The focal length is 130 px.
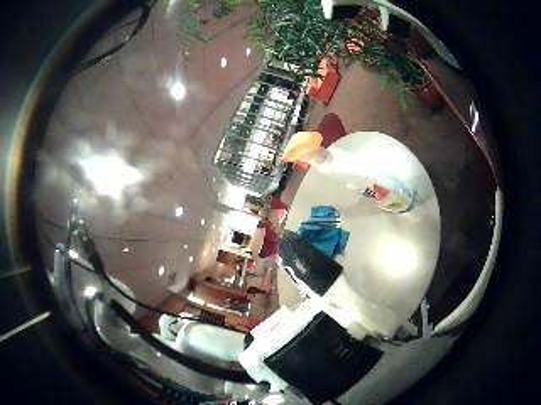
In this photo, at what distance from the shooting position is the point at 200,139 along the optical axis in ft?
9.690

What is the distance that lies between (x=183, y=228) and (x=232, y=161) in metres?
2.858

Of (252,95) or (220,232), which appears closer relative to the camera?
(252,95)

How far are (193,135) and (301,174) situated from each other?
9.489 feet

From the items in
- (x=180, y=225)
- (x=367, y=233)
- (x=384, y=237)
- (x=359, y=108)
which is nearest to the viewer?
(x=384, y=237)

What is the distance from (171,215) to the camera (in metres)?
2.708

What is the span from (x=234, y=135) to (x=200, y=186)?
228.3cm

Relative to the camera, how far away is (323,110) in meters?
2.788

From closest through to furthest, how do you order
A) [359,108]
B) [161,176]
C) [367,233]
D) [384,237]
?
1. [384,237]
2. [367,233]
3. [359,108]
4. [161,176]

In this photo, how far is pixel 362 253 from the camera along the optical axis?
0.272 m

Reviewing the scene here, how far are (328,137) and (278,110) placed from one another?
4805mm

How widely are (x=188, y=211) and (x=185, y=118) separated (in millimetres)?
2523

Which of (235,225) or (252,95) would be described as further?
(235,225)

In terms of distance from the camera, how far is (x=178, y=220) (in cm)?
303.3

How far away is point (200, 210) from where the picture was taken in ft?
13.423

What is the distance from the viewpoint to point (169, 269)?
2.875 meters

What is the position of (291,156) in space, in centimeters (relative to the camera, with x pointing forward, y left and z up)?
(18.2, -3.3, 6.4)

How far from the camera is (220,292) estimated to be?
3.928 m

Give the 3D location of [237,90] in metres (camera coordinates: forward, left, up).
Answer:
(3.525, 1.093, 3.801)

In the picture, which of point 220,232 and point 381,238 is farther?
point 220,232

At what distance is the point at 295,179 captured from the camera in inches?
144.65

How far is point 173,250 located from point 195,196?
5.699 ft

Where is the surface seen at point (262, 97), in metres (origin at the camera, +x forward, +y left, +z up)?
(4.339, 0.251, 4.168)
